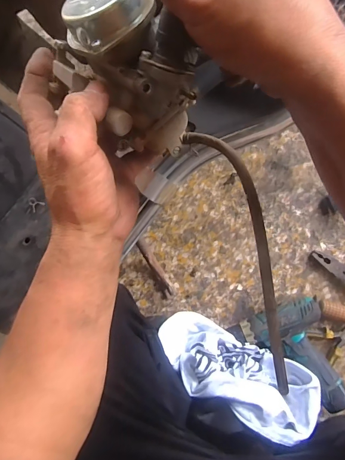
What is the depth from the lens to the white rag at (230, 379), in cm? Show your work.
Edges: (158, 337), (318, 418)
Actual size across the view ≈ 31.3 cm
Apparent size = √((318 − 158)² + (418 − 337)²) = 179 px
Focal length ≈ 340 px
Depth = focal length × actual size ÷ apparent size = 340 × 31.3 ÷ 179 = 59.5 cm
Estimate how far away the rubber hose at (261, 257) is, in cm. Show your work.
Edges: (187, 132), (288, 392)
Actual size across the view ≈ 21.5 cm
Apparent size = √((288 − 187)² + (392 − 132)²) = 279 px
Depth = focal length × actual size ÷ apparent size = 340 × 21.5 ÷ 279 = 26.2 cm
